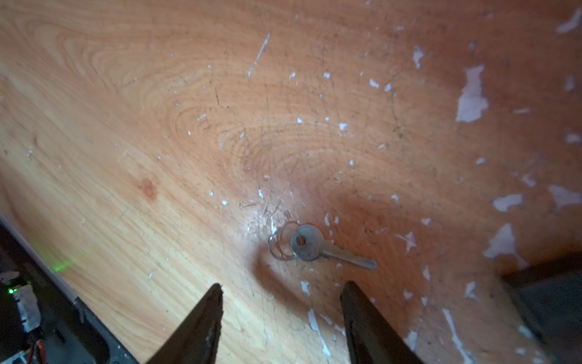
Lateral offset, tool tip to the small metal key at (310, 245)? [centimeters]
right by 1.4
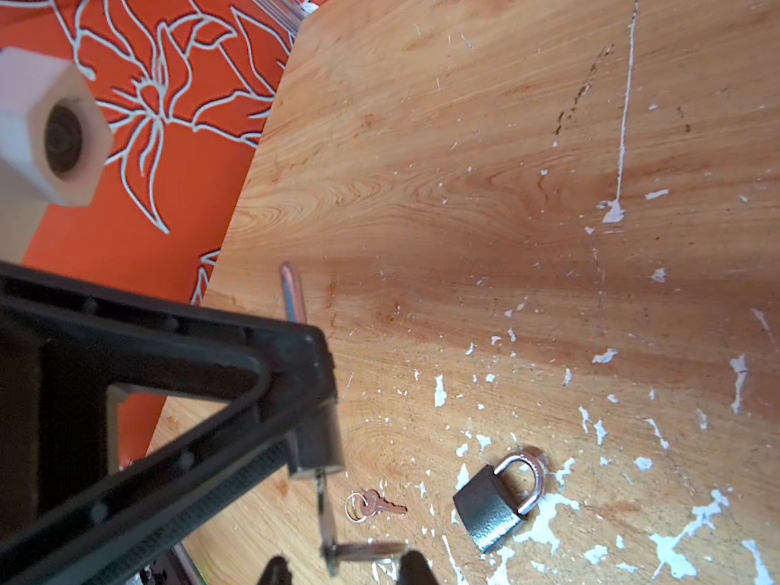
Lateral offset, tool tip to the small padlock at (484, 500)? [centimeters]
right by 7.5
